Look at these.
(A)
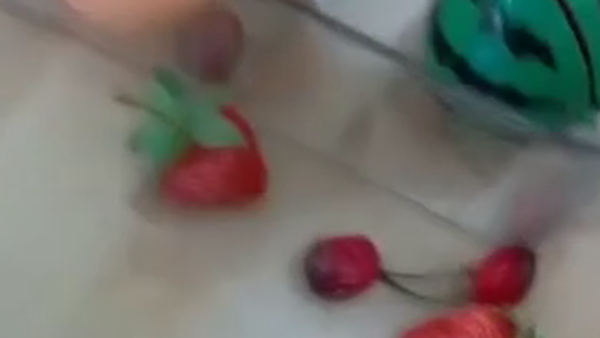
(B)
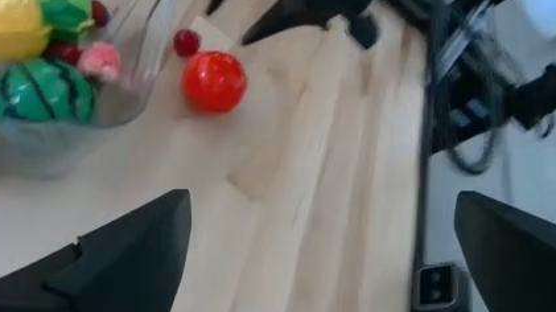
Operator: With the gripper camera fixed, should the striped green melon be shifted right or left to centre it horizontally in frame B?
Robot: right
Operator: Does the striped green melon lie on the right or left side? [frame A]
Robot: right
